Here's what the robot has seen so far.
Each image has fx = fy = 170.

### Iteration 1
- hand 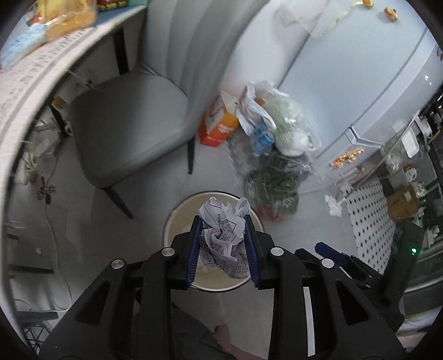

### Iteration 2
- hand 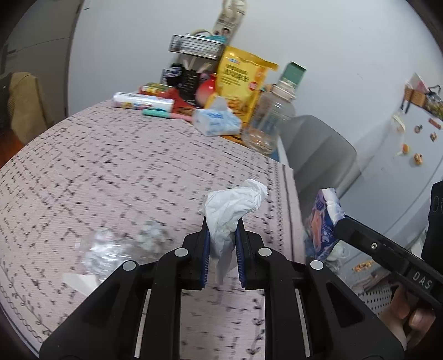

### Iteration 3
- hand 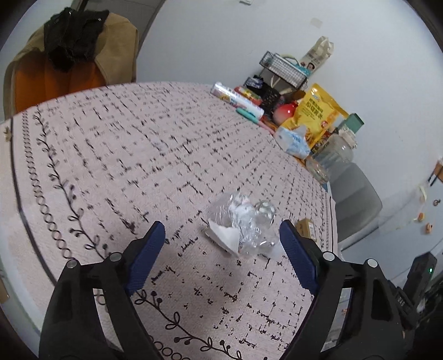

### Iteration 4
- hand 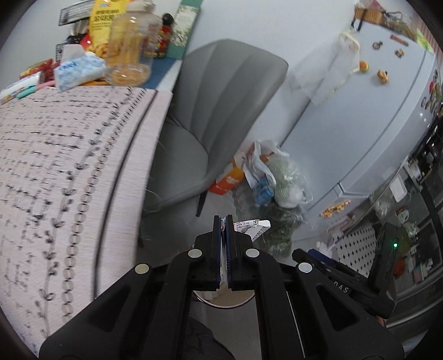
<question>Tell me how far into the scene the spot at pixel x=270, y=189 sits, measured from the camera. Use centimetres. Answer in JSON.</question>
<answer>{"value_cm": 83.4}</answer>
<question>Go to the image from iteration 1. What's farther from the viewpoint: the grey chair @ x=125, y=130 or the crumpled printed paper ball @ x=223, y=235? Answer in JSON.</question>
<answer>{"value": "grey chair"}</answer>
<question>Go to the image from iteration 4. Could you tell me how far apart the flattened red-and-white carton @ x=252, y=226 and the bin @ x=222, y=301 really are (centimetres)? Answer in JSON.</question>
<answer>{"value_cm": 49.8}</answer>
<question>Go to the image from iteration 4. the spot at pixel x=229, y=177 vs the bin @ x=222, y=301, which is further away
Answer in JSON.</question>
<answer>{"value": "spot at pixel x=229, y=177"}</answer>
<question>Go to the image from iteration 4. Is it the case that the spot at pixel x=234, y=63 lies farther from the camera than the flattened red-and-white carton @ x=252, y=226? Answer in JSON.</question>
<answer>{"value": true}</answer>
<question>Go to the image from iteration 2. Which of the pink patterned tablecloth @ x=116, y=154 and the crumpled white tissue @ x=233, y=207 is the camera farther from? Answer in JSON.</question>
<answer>{"value": "pink patterned tablecloth"}</answer>
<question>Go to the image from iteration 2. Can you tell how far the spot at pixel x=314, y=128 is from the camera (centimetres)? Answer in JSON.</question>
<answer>{"value_cm": 75.0}</answer>
